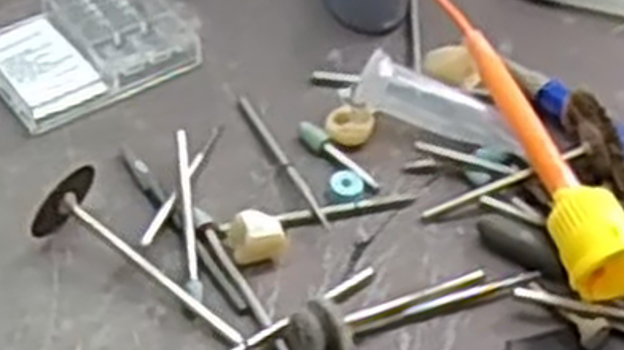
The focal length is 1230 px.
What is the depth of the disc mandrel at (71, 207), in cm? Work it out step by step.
Endpoints: (72, 170), (230, 347)
True size ≈ 4.5 cm
Size in the image = √((230 - 72)² + (347 - 170)²) = 237 px
Depth = focal length · true size / size in the image = 1230 · 4.5 / 237 = 23.4 cm
